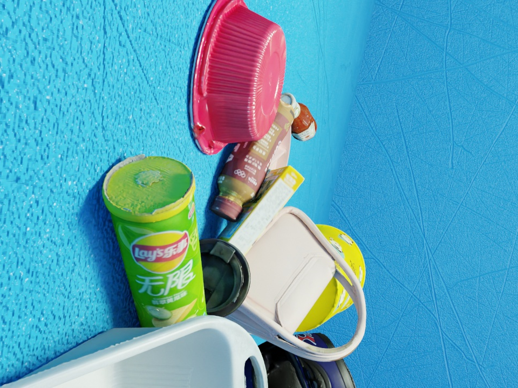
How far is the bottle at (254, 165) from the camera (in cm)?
66.9
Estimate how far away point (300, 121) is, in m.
0.918
